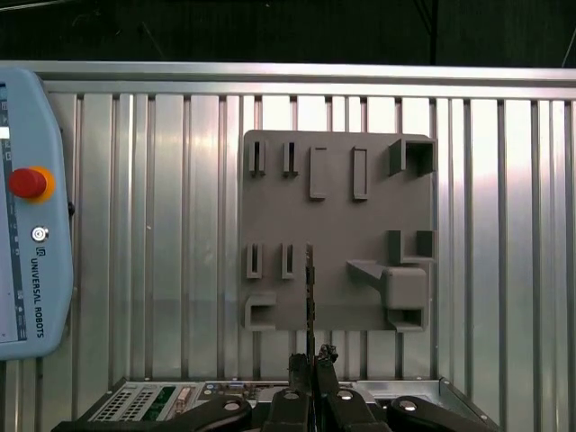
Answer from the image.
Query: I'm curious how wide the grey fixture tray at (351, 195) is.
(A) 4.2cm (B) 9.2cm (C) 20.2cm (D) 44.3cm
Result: C
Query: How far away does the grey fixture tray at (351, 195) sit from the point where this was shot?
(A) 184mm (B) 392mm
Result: B
